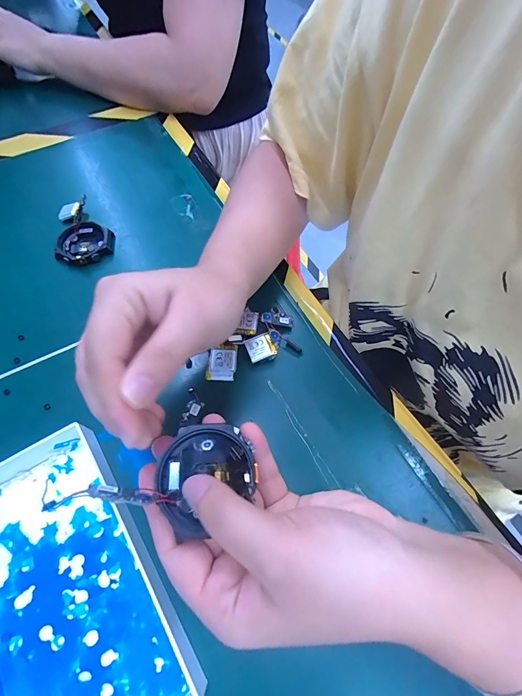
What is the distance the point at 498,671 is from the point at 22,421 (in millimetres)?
314

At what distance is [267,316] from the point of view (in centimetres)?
29.0

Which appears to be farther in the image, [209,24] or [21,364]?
[209,24]

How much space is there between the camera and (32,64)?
44.8 cm

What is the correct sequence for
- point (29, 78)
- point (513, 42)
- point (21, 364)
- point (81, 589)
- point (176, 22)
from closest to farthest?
point (513, 42)
point (81, 589)
point (21, 364)
point (176, 22)
point (29, 78)

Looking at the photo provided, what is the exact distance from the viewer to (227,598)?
13.9cm

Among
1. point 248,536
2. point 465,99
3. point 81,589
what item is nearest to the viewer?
point 248,536

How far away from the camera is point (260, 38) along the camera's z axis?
0.532 metres

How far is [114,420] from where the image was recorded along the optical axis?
0.480ft

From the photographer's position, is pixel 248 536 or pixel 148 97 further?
pixel 148 97

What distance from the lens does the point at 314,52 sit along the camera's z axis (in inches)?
9.24

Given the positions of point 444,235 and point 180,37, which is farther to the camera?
point 180,37

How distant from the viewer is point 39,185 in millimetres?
376

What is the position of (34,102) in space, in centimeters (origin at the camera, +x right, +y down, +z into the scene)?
(-32.3, -35.0, 46.6)

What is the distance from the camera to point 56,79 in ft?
1.489

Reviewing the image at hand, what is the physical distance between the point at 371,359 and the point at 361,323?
0.048 m

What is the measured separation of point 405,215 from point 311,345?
0.398 feet

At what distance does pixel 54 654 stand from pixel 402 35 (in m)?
0.401

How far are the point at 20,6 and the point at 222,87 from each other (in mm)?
688

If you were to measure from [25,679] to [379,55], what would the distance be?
0.411m

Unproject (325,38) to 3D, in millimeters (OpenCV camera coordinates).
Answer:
(45, -213, 225)

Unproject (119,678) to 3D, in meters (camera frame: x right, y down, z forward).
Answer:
(-0.080, 0.187, 0.185)

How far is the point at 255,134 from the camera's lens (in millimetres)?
630
